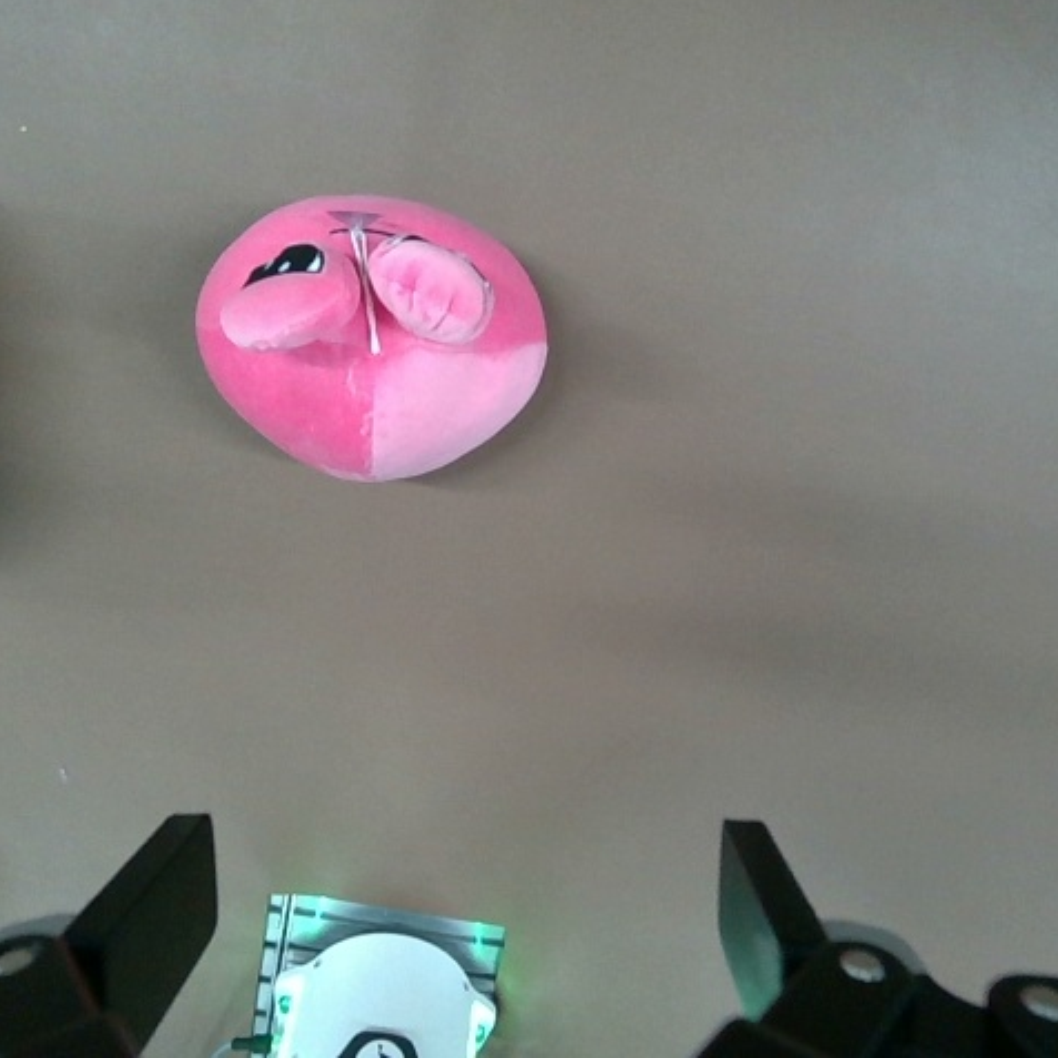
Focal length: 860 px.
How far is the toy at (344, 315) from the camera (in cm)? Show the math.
Real span ≈ 16.8 cm
Edges: (234, 242), (506, 423)
Apparent span = √((506 − 234)² + (423 − 242)²) = 327 px
Depth = focal length × real span / apparent span = 860 × 16.8 / 327 = 44.2 cm
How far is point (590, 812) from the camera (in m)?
0.671
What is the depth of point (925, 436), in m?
0.574
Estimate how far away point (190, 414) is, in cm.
55.5
